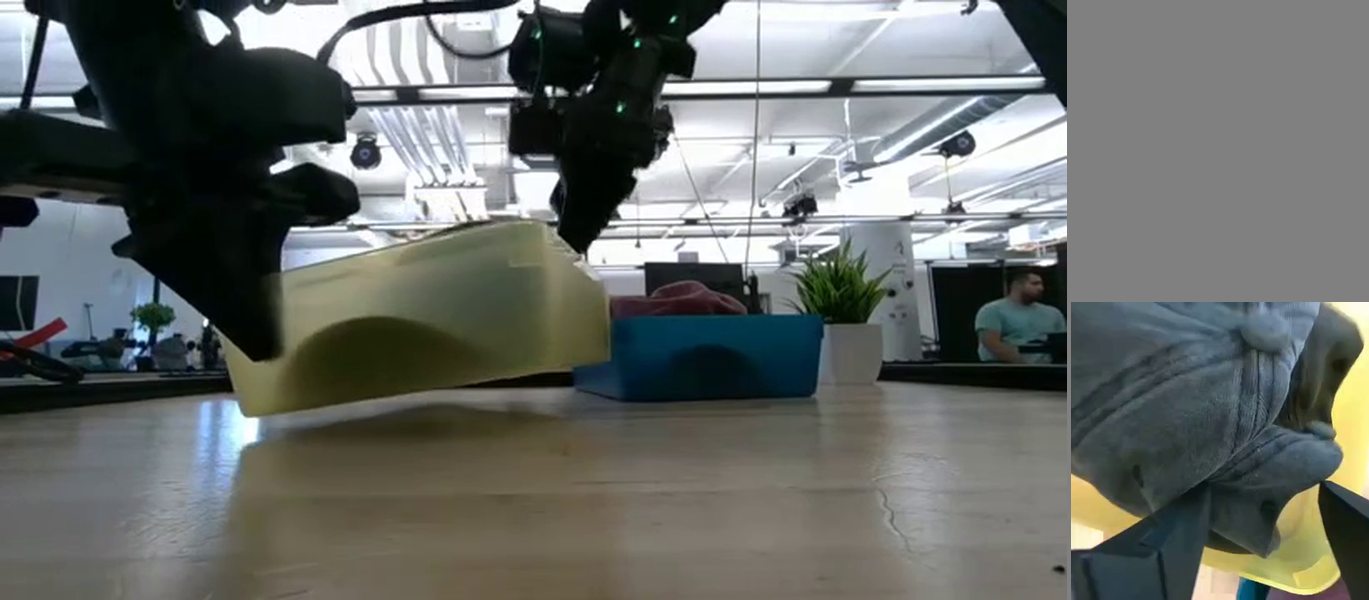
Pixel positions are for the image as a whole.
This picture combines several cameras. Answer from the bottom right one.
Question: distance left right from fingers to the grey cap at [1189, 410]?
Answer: 27 millimetres left

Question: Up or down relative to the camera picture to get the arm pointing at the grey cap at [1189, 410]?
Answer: up

